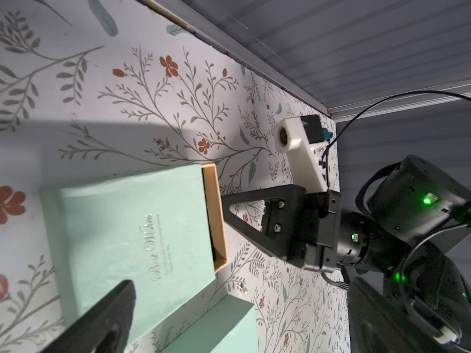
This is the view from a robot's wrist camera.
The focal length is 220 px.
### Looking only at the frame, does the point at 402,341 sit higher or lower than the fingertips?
The point at 402,341 is lower in the frame.

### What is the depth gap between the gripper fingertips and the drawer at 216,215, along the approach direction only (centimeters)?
8.8 cm from the fingertips.

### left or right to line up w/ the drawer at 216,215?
Left, as far as I can tell.

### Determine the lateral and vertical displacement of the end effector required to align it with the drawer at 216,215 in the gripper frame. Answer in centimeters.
Move 2.1 cm to the left and 3.1 cm down.

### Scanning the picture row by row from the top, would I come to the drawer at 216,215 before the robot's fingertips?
Yes.

